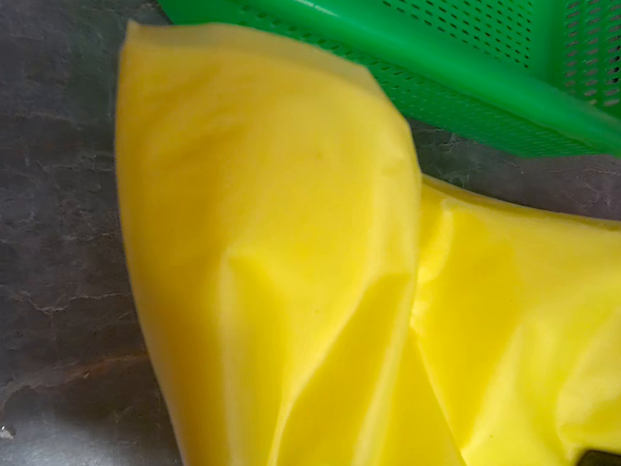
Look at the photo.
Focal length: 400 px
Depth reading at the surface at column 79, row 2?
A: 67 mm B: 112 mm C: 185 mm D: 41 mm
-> C
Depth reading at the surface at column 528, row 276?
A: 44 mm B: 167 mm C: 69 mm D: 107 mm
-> B
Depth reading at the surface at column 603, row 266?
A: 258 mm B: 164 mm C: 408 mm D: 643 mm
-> B
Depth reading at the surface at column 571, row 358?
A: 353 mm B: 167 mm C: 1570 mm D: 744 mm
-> B
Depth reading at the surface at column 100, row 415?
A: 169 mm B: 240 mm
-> A
